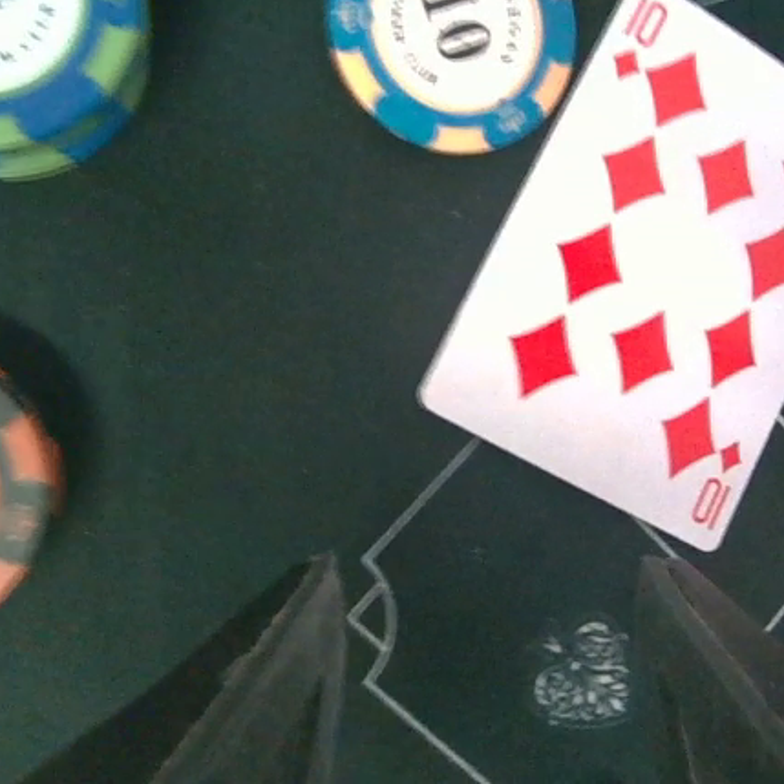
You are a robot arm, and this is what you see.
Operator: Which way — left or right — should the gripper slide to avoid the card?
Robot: left
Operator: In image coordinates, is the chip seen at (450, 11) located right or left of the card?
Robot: left
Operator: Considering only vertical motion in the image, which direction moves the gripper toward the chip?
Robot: up
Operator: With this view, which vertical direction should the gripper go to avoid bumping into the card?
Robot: down
